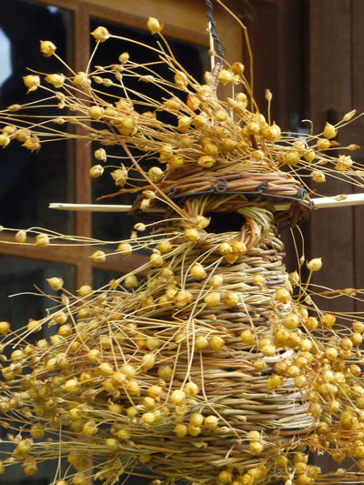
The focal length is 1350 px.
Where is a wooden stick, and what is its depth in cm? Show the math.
Pixel: (95, 207)
Endpoints: (48, 206), (162, 209)
Size in the image = √((162 − 48)² + (209 − 206)²) = 114 px
True size ≈ 5.8 cm
Distance from the camera = focal length × true size ÷ size in the image = 1350 × 5.8 ÷ 114 = 68.7 cm
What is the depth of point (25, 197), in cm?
86.9
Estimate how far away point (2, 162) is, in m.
0.865
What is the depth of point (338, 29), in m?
0.948
